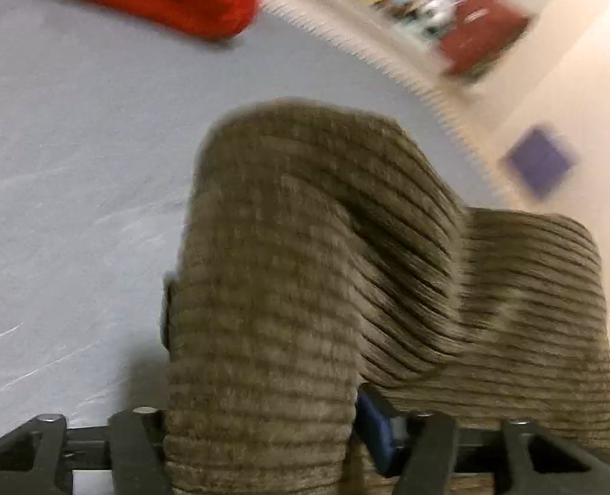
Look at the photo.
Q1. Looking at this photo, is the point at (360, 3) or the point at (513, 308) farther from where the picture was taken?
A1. point at (360, 3)

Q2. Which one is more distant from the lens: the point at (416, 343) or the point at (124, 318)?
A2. point at (124, 318)

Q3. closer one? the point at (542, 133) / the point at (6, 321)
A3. point at (6, 321)

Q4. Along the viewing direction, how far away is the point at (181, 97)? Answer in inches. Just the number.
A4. 17.9

